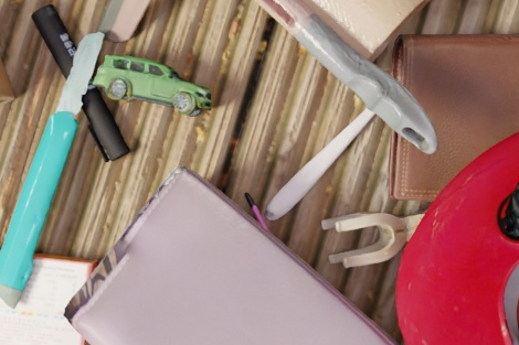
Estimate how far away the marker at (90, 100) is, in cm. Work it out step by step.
Edge pixels: (41, 7), (119, 159)
Real size parallel to the image plane ~ 13.2 cm
Apparent size = sqrt((119 - 41)**2 + (159 - 7)**2) = 171 px
Focal length ~ 1010 px
Distance from the camera = focal length * real size / apparent size = 1010 * 13.2 / 171 = 78.0 cm
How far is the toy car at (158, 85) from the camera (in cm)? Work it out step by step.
Edge pixels: (94, 75), (212, 100)
Real size parallel to the image plane ~ 9.1 cm
Apparent size = sqrt((212 - 94)**2 + (100 - 75)**2) = 121 px
Distance from the camera = focal length * real size / apparent size = 1010 * 9.1 / 121 = 76.0 cm
